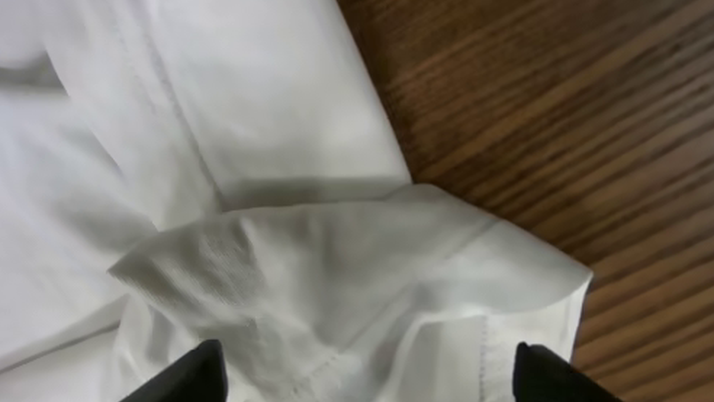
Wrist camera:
Operator: Between the spot at pixel (200, 360) and the spot at pixel (637, 343), which is nearer the lens?
Robot: The spot at pixel (200, 360)
Operator: What distance separates the spot at pixel (669, 34) from the camera?
Robot: 11.0 centimetres
Operator: What distance is the spot at pixel (272, 360) from the camera at?
Robot: 12.0 centimetres
Operator: The spot at pixel (254, 111) is less than 25 centimetres from camera, true? (Y/N)
Robot: Y
Operator: Distance of the spot at pixel (434, 214) from the lens?
Robot: 12.0 centimetres
Operator: I'd like the distance from the camera to the spot at pixel (703, 187).
Robot: 12.1 centimetres
